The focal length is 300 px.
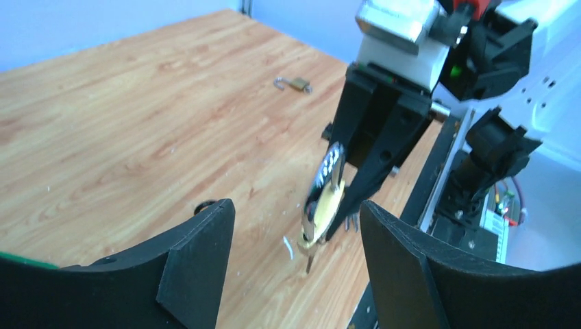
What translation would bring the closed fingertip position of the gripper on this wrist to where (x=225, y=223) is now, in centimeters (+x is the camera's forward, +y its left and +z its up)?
(-1.9, 3.0, -0.6)

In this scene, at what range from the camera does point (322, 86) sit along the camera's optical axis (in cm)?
68.6

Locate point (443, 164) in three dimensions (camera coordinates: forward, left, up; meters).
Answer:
(0.578, -0.290, 0.007)

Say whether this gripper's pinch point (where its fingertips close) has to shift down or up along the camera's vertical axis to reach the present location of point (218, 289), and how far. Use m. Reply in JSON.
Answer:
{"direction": "down", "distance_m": 0.032}

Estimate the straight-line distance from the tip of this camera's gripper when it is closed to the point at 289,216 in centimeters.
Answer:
28.3

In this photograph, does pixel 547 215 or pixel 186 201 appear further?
pixel 547 215

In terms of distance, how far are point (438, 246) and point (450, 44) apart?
0.136 m

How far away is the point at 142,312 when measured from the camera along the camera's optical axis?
0.064 metres

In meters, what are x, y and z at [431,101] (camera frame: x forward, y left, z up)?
(0.200, -0.093, 0.045)

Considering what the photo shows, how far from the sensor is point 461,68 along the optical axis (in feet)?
0.905

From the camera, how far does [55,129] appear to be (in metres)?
0.456

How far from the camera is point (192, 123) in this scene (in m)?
0.522

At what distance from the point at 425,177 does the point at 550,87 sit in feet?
0.737

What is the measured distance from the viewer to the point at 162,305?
73 millimetres

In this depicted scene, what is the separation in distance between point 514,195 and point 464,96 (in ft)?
1.215

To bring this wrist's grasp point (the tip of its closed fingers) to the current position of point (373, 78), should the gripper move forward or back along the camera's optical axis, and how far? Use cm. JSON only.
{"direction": "forward", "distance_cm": 5.8}

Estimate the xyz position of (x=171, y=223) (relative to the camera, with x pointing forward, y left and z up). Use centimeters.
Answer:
(38.6, 16.3, -7.4)

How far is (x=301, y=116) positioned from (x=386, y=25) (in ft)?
1.420

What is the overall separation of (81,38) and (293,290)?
2.146 ft

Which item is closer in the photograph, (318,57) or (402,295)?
(402,295)

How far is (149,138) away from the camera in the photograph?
0.479 meters

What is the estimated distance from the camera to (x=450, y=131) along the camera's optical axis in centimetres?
67.2

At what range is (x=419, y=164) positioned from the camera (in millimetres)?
564

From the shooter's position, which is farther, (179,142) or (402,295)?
(179,142)

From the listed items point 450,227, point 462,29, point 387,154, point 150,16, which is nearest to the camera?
point 462,29

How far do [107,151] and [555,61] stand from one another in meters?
0.635

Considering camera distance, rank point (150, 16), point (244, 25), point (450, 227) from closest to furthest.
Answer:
1. point (450, 227)
2. point (150, 16)
3. point (244, 25)
